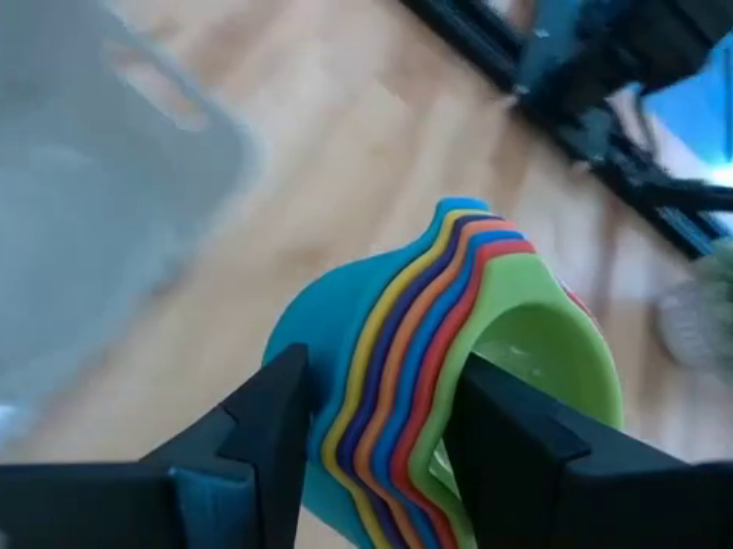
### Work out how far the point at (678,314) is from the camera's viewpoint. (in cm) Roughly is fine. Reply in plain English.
The distance between the lens and the point at (678,314) is 50 cm.

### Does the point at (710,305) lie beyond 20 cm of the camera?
yes

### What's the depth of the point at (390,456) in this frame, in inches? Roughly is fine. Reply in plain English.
Relative to the camera, the point at (390,456) sits at a depth of 4 in.

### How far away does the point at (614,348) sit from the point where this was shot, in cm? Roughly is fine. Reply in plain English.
From where the picture was taken, the point at (614,348) is about 51 cm away.

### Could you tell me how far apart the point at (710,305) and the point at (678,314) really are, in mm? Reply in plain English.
The point at (710,305) and the point at (678,314) are 40 mm apart.

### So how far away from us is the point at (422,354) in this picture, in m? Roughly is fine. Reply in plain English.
Measured from the camera, the point at (422,354) is 0.09 m away.

